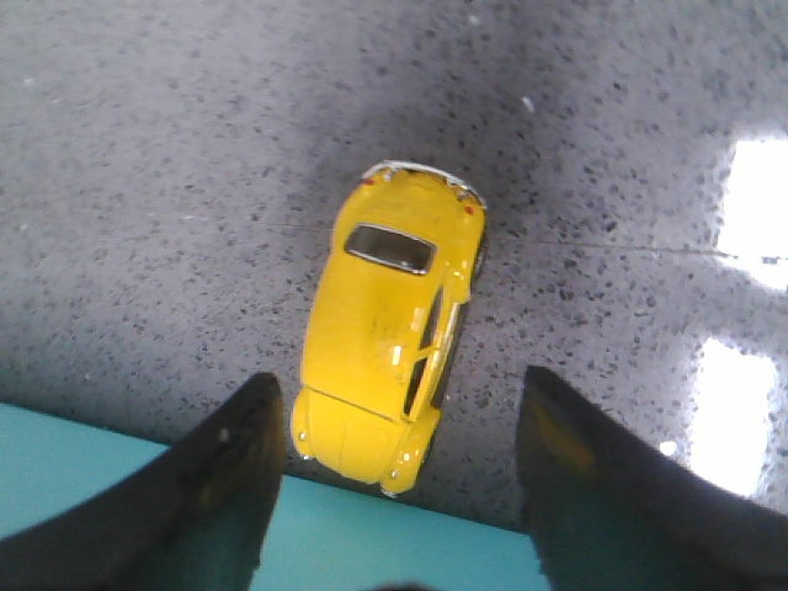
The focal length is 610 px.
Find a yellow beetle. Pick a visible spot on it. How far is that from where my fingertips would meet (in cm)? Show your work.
Where the fingertips would meet: pixel (392, 443), depth ≈ 11.6 cm
Yellow beetle: pixel (406, 257), depth ≈ 17.3 cm
Ahead = object depth - fingertip depth = 17.3 - 11.6 = 5.7 cm
Right of the fingertips ≈ 0.4 cm
Down from the fingertips ≈ -3.7 cm
Total distance = sqrt(ahead^2 + right^2 + down^2) = sqrt(5.7^2 + 0.4^2 + (-3.7)^2) = 6.8 cm
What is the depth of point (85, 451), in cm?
22.0
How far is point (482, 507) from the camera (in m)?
0.214
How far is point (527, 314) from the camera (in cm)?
19.7
